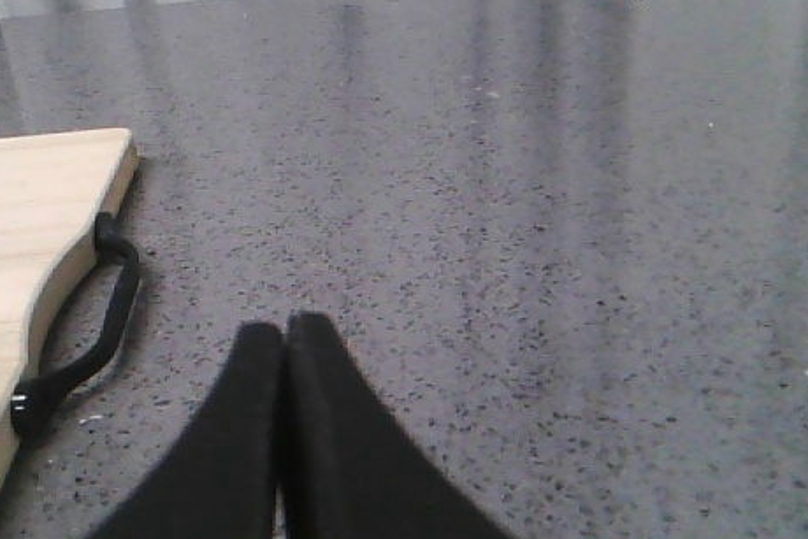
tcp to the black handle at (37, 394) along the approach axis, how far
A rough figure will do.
roughly 10 cm
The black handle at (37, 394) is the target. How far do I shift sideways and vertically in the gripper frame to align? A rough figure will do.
7 cm to the left; 8 cm down
